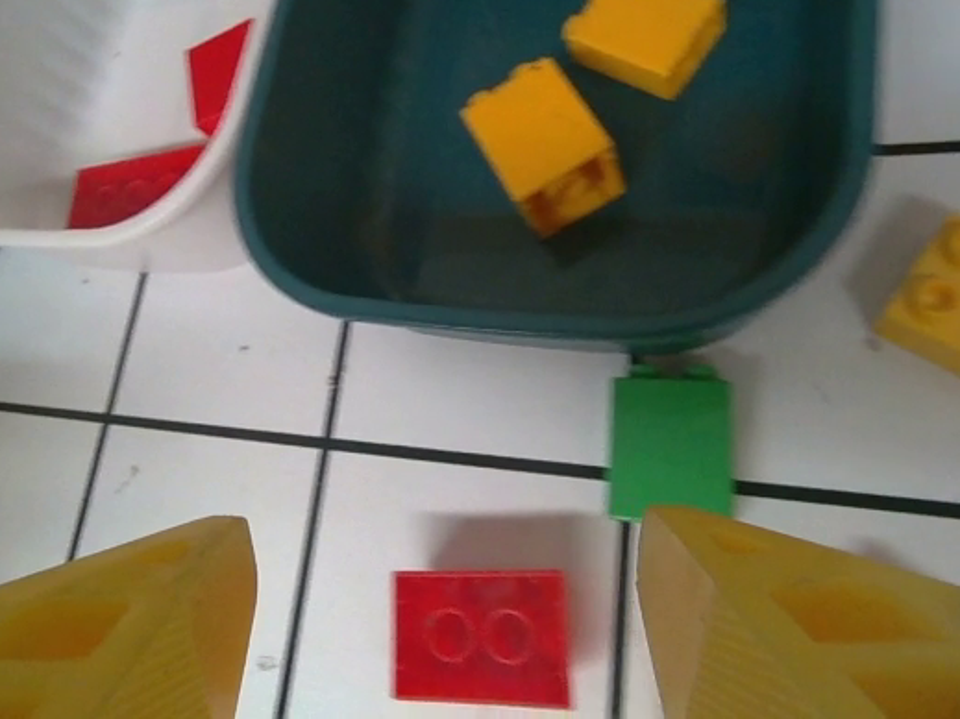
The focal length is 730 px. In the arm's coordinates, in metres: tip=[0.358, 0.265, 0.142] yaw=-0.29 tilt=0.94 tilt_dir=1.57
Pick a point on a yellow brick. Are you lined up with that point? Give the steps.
Yellow brick: pixel (953, 305)
Where the gripper would land if it went straight down: (611, 579)
Error right in the image ~ 0.091 m
Error up in the image ~ 0.058 m
Image right, in the arm's axes = (cos(yaw), sin(yaw)) = (cos(-0.29), sin(-0.29)) = (0.958, -0.286)
Image up, in the arm's axes = (-sin(yaw), cos(yaw)) = (0.286, 0.958)
Move = error right * image right + error up * image up = 0.091 * (0.958, -0.286) + 0.058 * (0.286, 0.958) = (0.104, 0.030) m
Target = tip + move = (0.358, 0.265) + (0.104, 0.030) = (0.462, 0.295) m
Length of the move = sqrt(0.104**2 + 0.030**2) = 0.108 m
Lined up (within 0.02 m)? 0.108 >= 0.02, so no
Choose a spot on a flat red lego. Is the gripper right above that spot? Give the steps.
Flat red lego: pixel (481, 636)
Where the gripper would land if it went straight down: (611, 579)
Error right in the image ~ -0.031 m
Error up in the image ~ -0.014 m
Image right, in the arm's axes = (cos(yaw), sin(yaw)) = (cos(-0.29), sin(-0.29)) = (0.958, -0.286)
Image up, in the arm's axes = (-sin(yaw), cos(yaw)) = (0.286, 0.958)
Move = error right * image right + error up * image up = -0.031 * (0.958, -0.286) + (-0.014) * (0.286, 0.958) = (-0.034, -0.005) m
Target = tip + move = (0.358, 0.265) + (-0.034, -0.005) = (0.324, 0.260) m
Length of the move = sqrt((-0.034)**2 + (-0.005)**2) = 0.034 m
Lined up (within 0.02 m)? 0.034 >= 0.02, so no
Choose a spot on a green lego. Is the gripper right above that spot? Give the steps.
Green lego: pixel (672, 450)
Where the gripper would land if it went straight down: (611, 579)
Error right in the image ~ 0.022 m
Error up in the image ~ 0.031 m
Image right, in the arm's axes = (cos(yaw), sin(yaw)) = (cos(-0.29), sin(-0.29)) = (0.958, -0.286)
Image up, in the arm's axes = (-sin(yaw), cos(yaw)) = (0.286, 0.958)
Move = error right * image right + error up * image up = 0.022 * (0.958, -0.286) + 0.031 * (0.286, 0.958) = (0.030, 0.023) m
Target = tip + move = (0.358, 0.265) + (0.030, 0.023) = (0.388, 0.288) m
Length of the move = sqrt(0.030**2 + 0.023**2) = 0.038 m
Lined up (within 0.02 m)? 0.038 >= 0.02, so no
